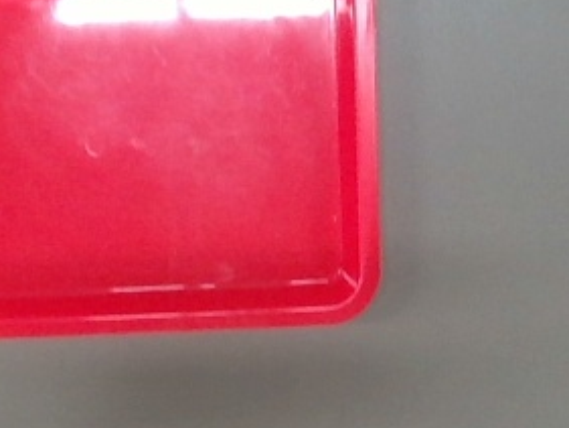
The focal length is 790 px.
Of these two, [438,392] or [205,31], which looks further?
[438,392]

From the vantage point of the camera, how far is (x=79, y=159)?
1.823 ft

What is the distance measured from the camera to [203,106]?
21.80 inches

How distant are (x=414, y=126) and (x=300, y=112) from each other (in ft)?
0.266

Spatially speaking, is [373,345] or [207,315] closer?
[207,315]

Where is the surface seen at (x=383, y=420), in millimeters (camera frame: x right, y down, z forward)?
(74, 157, 598)

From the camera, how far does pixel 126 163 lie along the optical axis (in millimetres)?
558

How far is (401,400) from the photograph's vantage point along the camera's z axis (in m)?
0.597

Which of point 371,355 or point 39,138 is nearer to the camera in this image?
point 39,138

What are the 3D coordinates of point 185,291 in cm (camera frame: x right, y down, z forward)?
(-7.4, 5.7, 57.4)

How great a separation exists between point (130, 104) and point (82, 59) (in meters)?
0.046

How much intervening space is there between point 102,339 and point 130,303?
0.130ft

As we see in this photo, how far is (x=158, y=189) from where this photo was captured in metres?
0.562

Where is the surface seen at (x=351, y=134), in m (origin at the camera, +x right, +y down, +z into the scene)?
(0.045, -0.054, 0.548)

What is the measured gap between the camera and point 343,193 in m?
0.566

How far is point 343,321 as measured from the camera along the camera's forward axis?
559 mm

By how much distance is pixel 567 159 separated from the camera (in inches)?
22.58

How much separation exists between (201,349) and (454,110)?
0.252 metres

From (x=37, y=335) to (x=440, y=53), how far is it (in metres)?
0.347

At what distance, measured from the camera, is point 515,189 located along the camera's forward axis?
22.65 inches

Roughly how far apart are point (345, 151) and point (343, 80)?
0.049 metres
